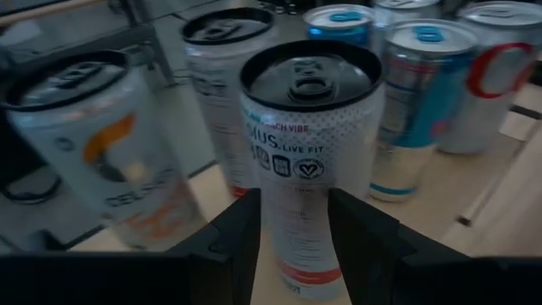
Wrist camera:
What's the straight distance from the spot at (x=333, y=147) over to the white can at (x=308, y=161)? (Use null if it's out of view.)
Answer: 10 millimeters.
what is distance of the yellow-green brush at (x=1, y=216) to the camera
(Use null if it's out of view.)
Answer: null
